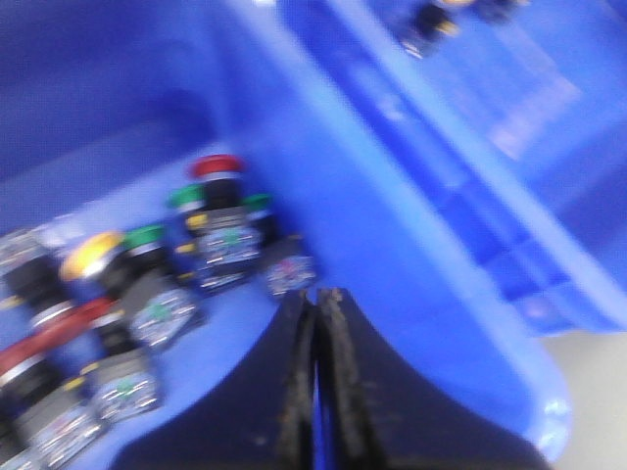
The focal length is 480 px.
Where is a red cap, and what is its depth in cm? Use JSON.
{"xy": [212, 164], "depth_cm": 33.0}
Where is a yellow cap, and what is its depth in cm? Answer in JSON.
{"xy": [99, 245], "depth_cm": 29.6}
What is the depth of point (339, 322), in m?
0.101
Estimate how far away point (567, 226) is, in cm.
43.3
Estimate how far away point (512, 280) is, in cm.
27.6
